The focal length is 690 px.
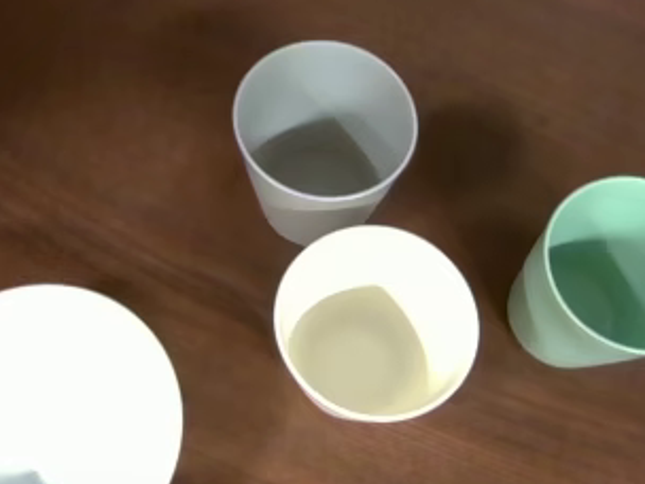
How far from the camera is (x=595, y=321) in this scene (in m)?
0.347

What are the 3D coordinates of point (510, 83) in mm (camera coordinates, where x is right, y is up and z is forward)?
(111, 93, 405)

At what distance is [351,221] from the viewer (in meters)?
0.303

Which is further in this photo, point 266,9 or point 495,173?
point 266,9

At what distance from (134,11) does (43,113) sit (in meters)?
0.082

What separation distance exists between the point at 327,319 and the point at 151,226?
0.345 feet

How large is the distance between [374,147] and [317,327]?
9.3 cm

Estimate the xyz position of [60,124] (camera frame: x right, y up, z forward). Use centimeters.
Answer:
(-14.2, 6.4, 37.9)

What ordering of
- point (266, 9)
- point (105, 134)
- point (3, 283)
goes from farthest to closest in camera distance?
point (266, 9), point (105, 134), point (3, 283)

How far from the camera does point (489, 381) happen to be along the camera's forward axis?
340mm

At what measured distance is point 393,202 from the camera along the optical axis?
0.373m

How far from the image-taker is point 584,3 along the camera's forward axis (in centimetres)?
43.1

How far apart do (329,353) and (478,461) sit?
88 mm

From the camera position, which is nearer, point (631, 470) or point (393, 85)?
point (393, 85)

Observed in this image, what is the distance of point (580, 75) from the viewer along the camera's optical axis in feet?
1.347

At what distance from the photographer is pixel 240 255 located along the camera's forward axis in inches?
14.05

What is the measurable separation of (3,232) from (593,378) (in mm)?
309

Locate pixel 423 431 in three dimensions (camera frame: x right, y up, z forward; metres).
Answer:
(0.049, -0.092, 0.329)

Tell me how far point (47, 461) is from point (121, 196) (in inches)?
5.37

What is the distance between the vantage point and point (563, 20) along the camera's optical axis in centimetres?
42.5

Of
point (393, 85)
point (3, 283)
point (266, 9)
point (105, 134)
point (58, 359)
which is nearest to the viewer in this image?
point (393, 85)

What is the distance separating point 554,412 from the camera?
33.5 cm
